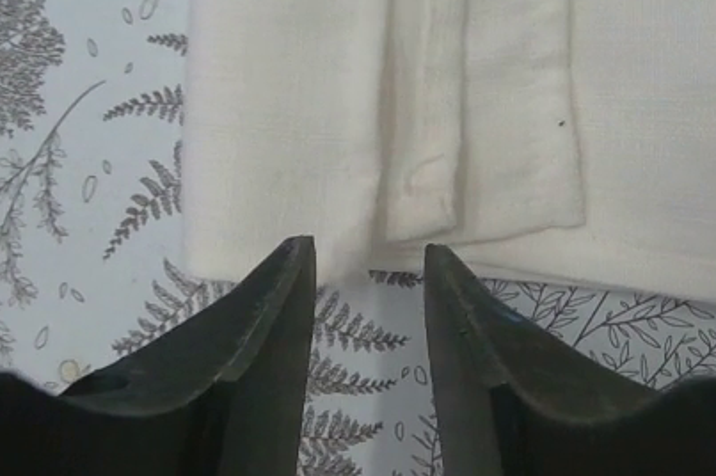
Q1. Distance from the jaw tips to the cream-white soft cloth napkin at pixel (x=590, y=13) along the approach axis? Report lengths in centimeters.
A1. 6.3 centimeters

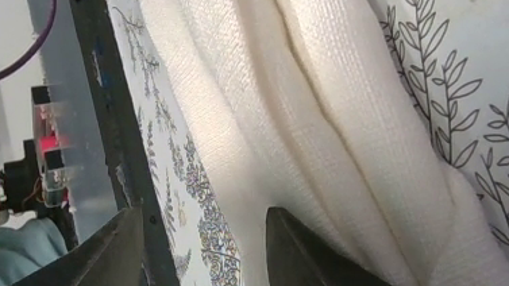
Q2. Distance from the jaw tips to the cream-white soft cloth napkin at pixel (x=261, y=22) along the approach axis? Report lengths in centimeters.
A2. 2.0 centimeters

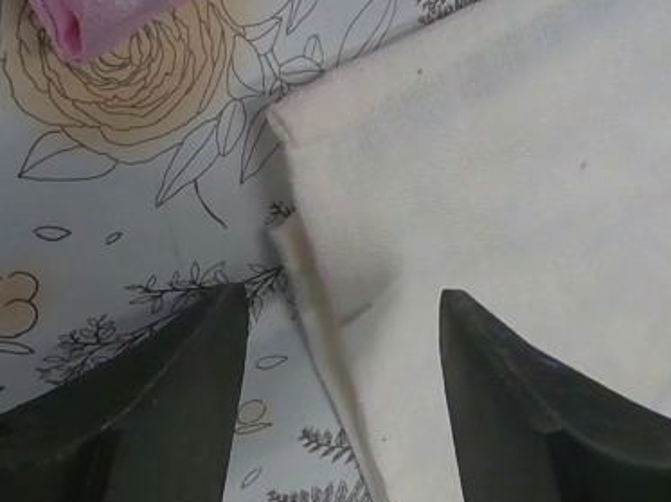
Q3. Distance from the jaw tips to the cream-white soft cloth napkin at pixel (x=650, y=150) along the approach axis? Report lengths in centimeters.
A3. 7.0 centimeters

